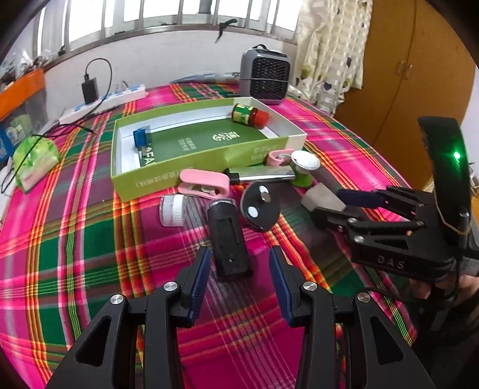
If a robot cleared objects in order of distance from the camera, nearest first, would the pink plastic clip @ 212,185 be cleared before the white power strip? yes
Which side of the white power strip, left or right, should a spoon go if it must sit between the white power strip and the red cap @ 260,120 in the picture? right
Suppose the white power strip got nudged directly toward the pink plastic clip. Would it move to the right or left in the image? right
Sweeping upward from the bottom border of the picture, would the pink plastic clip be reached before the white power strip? yes
